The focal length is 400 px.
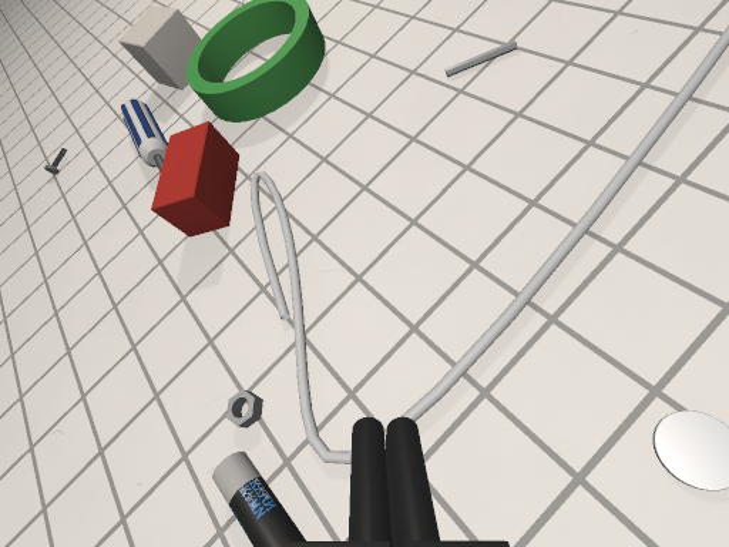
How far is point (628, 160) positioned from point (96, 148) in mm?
368

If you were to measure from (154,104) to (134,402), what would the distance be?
243 millimetres

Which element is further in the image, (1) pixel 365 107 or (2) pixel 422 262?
(1) pixel 365 107

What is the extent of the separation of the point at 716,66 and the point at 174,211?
0.836 ft

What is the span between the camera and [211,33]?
0.933 feet

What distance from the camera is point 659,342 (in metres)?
0.127

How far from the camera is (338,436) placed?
0.496 ft

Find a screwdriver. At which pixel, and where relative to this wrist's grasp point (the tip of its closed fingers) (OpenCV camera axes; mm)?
[144, 133], offset (-154, -142, 157)

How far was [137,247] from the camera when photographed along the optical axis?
0.810 ft

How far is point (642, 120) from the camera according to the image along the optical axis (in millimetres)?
163

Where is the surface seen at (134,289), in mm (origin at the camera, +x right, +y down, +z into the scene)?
(-134, 10, 230)

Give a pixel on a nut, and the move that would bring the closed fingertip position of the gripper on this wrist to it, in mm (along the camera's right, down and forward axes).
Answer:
(238, 406), offset (-59, 10, 59)

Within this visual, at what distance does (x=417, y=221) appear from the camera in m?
0.181

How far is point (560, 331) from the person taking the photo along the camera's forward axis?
0.139 m

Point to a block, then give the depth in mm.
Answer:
(197, 181), 205 mm

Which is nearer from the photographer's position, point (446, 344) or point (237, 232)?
point (446, 344)

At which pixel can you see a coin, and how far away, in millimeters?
(694, 449), 112 millimeters

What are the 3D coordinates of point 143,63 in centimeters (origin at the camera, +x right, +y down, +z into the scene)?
(-17.4, -16.5, 31.2)

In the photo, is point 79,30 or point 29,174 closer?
point 29,174

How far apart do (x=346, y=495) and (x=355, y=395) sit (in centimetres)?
3.4

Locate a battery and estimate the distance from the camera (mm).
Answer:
[254,503], 138 mm

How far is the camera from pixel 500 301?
0.152 meters
